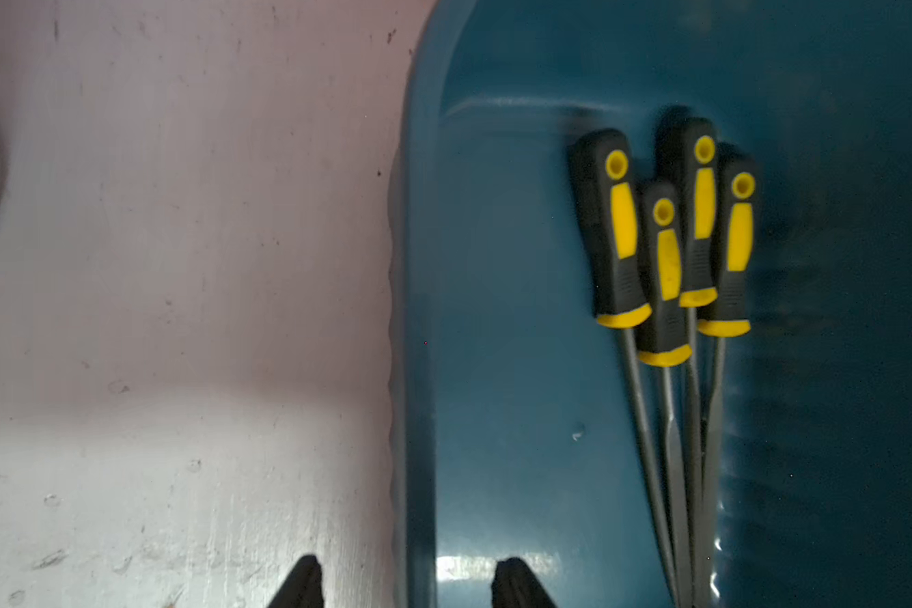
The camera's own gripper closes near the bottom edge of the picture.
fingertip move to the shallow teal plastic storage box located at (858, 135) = 140 mm right; 73 mm up; 89 mm forward
